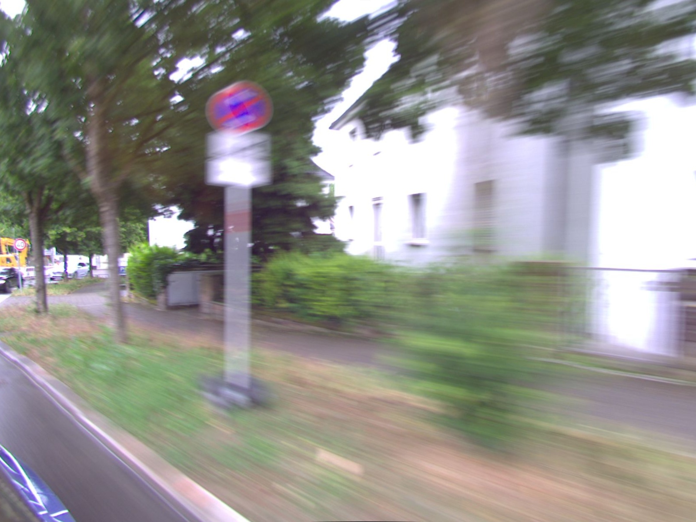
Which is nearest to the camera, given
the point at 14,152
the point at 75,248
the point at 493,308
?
the point at 493,308

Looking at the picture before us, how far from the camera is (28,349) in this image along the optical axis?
7725mm

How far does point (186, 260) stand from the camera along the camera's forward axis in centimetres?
1479

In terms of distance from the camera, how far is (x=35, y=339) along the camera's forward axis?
8351 millimetres

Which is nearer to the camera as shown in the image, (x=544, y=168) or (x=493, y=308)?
(x=493, y=308)

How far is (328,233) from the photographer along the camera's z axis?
1286cm

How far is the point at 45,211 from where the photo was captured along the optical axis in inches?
468

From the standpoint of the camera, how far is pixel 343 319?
8.66 meters

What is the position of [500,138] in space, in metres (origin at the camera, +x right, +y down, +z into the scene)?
(0.94, -0.73, 2.63)

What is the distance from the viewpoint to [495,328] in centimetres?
646

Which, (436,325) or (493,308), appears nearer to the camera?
(493,308)

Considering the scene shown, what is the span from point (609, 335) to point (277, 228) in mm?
7376

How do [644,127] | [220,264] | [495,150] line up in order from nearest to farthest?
[495,150]
[644,127]
[220,264]

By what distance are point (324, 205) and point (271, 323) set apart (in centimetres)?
328

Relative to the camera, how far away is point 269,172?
970 cm

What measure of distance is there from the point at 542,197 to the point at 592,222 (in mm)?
1153

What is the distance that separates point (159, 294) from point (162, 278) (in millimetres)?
581

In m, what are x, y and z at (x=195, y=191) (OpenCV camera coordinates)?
(-3.79, -1.69, 10.99)

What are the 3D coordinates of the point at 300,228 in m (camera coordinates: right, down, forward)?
(-1.17, -0.78, 10.71)

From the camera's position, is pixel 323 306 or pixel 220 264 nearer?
pixel 323 306

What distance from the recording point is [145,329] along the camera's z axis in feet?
31.4

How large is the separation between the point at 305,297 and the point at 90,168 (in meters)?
4.49

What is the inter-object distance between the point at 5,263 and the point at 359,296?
42231 mm
